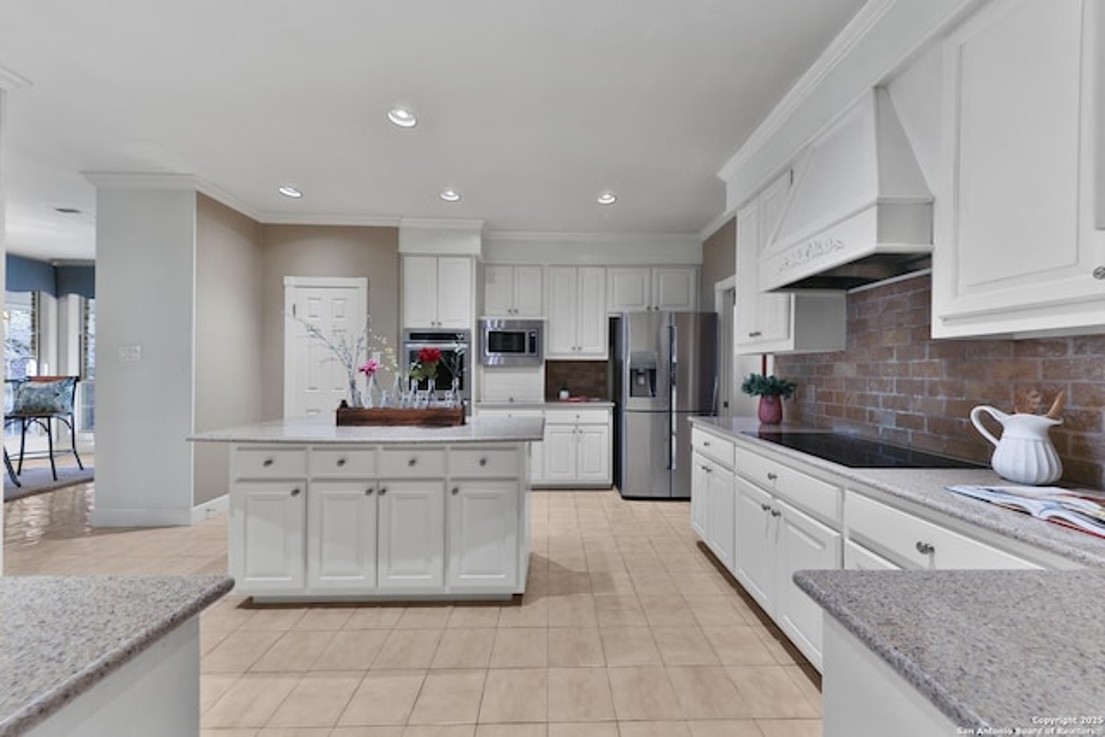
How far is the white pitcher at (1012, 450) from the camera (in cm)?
147.6
